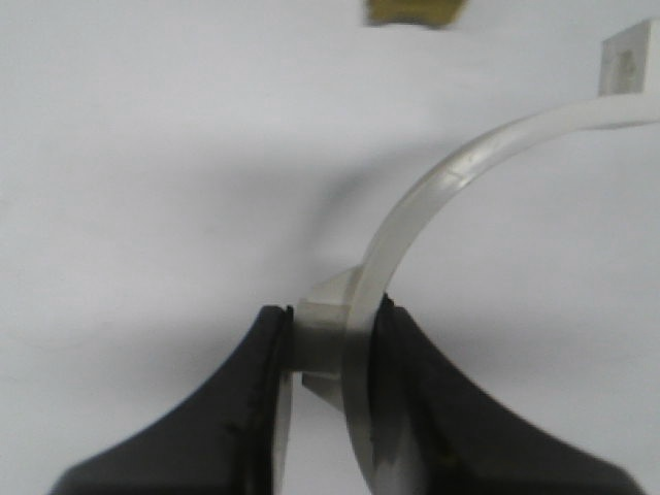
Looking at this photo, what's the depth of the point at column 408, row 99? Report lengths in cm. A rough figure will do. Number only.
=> 20
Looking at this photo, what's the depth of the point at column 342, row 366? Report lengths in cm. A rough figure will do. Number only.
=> 12
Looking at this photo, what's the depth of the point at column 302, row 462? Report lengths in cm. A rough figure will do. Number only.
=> 20
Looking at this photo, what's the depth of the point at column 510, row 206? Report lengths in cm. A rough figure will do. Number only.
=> 21
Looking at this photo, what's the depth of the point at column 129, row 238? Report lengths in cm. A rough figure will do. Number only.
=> 19
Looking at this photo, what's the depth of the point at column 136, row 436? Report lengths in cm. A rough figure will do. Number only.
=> 7
